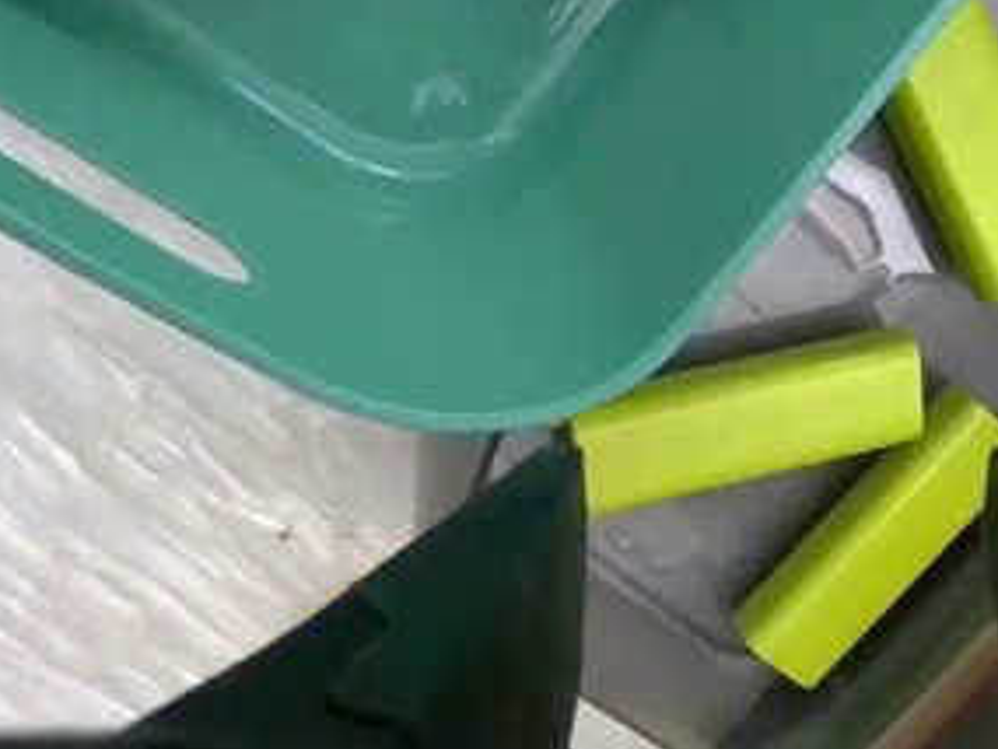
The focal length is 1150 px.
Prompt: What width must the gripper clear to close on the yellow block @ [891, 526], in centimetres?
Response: 2.5

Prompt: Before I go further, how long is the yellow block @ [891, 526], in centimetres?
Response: 7.8

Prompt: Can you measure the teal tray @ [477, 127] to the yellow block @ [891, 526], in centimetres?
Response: 12.8

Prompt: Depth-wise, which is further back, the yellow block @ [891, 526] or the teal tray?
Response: yellow block

